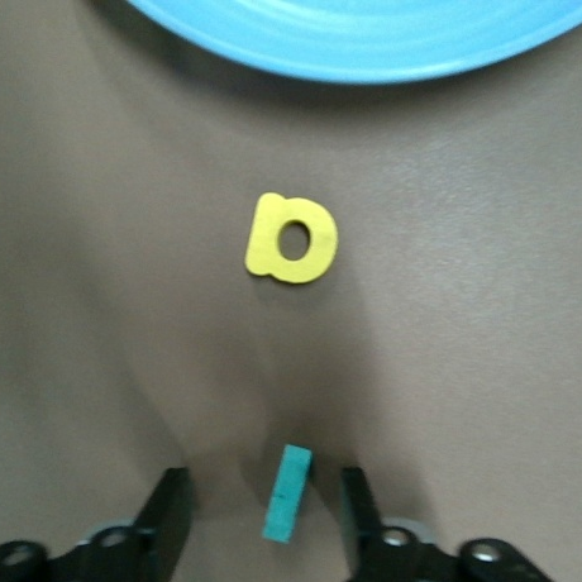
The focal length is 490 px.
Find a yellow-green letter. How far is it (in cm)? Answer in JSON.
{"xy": [277, 211], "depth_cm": 14.1}
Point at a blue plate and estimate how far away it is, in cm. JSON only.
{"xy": [330, 41], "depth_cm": 13.4}
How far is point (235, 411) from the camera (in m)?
0.154
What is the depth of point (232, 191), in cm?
14.9
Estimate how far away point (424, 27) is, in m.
0.135
